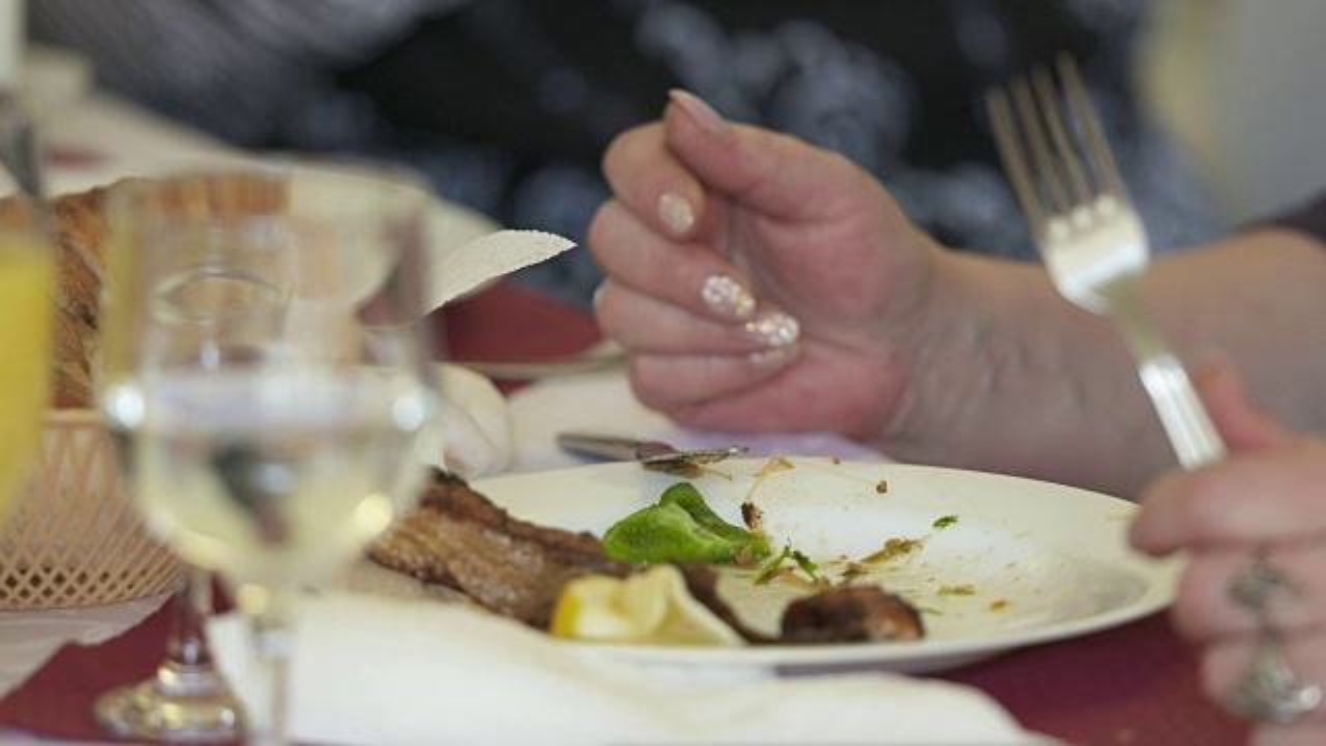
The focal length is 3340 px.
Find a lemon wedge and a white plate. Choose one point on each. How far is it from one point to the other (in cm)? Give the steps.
Lemon wedge: at (637, 612), depth ≈ 96.8 cm
White plate: at (848, 514), depth ≈ 114.3 cm
Gap in the image plane ≈ 7.4 cm
Depth gap = 114.3 - 96.8 = 17.5 cm
Total distance = √(gap in the image plane² + depth gap²) = √(7.4² + 17.5²) = 19.0 cm
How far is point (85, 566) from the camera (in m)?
1.06
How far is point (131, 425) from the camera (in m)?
0.84
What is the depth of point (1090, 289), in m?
1.03
